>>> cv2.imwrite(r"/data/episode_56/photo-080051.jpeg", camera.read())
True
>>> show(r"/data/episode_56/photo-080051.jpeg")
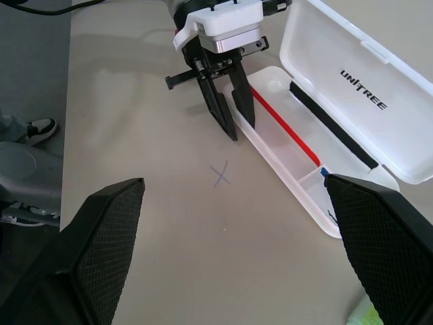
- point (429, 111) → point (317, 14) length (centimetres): 12.4
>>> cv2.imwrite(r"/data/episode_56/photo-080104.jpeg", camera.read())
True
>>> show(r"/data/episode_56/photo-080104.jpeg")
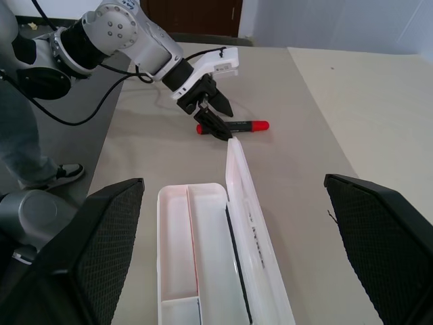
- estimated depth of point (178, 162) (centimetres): 39.1
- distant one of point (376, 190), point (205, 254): point (205, 254)
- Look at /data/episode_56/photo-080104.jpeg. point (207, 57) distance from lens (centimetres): 36.4
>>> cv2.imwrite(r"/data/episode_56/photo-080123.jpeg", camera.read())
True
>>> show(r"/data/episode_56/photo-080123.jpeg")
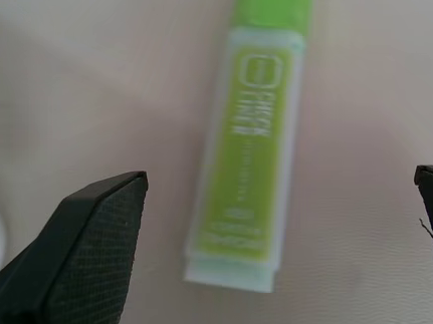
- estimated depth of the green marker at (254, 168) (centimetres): 11.3
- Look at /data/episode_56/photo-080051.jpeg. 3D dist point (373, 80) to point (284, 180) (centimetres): 11.8
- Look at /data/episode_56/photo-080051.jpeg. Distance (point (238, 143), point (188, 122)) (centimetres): 6.1
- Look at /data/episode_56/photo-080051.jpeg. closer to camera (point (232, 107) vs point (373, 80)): point (373, 80)
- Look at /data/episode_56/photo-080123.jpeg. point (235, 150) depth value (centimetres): 11.6
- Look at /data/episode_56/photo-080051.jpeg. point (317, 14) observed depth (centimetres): 23.9
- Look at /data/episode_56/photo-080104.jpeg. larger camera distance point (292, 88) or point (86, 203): point (292, 88)
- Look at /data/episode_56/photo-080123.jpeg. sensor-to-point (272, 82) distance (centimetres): 11.9
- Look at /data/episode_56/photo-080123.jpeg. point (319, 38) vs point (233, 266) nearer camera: point (233, 266)
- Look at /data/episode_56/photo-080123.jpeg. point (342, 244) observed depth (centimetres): 11.2
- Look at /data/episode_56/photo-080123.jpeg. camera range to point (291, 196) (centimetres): 12.0
